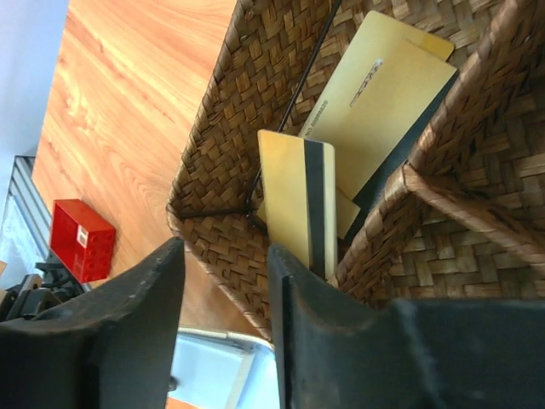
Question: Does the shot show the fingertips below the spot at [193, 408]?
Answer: no

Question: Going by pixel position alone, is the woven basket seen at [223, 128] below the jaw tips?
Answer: no

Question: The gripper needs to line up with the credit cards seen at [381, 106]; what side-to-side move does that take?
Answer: 8.5 centimeters right

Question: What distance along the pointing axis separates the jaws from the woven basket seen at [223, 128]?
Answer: ~8.9 centimeters

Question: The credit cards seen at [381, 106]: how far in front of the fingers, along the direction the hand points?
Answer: ~9.0 centimeters

